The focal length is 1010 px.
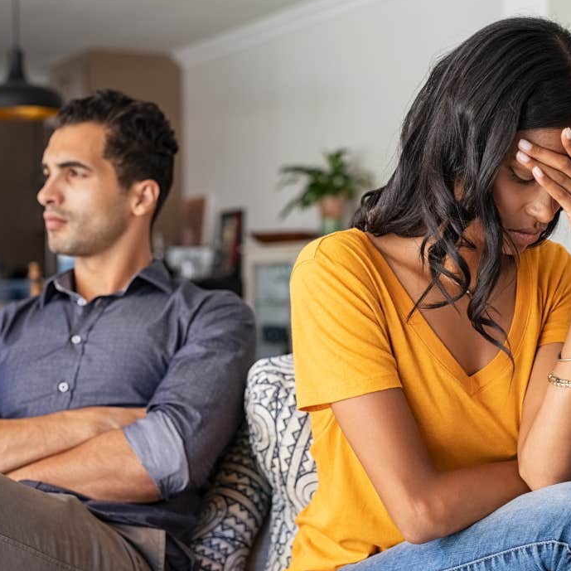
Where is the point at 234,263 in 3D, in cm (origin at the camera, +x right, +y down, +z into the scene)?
(-34, -15, 667)

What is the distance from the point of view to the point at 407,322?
1.37 m

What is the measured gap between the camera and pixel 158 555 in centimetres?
163

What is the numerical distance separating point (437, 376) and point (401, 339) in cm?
7

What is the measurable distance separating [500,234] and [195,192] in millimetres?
6169

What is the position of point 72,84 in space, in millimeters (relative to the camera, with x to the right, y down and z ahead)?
(-1597, -1503, 7574)

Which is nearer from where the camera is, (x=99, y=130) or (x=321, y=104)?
(x=99, y=130)

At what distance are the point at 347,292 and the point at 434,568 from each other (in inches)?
14.5

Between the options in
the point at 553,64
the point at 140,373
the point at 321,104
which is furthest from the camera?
the point at 321,104

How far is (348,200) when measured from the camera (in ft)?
19.0

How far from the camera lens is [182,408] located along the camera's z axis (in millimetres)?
1707

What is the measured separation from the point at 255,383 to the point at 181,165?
605cm

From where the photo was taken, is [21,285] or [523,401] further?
[21,285]

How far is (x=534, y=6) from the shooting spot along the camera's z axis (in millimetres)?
2218

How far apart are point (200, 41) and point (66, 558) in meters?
5.94

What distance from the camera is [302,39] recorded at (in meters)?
6.20

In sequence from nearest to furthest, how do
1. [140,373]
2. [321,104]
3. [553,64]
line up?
[553,64] → [140,373] → [321,104]

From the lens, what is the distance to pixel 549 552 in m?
1.20

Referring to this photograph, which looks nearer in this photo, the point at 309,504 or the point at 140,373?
the point at 309,504

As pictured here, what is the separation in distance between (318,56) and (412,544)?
5.05 meters

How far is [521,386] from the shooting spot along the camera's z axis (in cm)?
141

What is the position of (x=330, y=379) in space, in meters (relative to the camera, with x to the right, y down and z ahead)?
(0.06, 0.12, 1.30)

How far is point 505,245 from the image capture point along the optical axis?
4.44 ft
